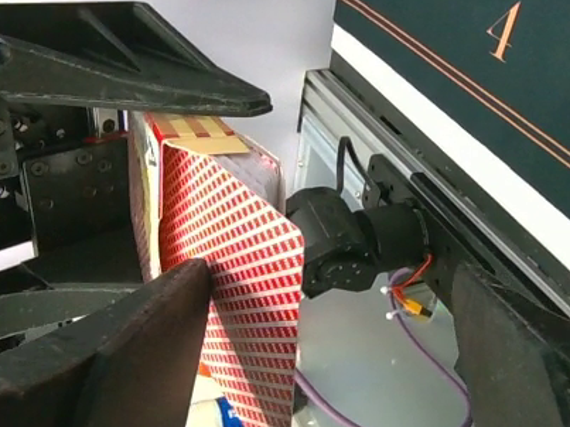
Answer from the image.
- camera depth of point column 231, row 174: 12.9 centimetres
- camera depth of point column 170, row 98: 17.4 centimetres
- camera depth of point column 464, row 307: 13.0 centimetres
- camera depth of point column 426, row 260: 51.5 centimetres
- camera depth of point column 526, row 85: 38.6 centimetres
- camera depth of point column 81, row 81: 17.5 centimetres
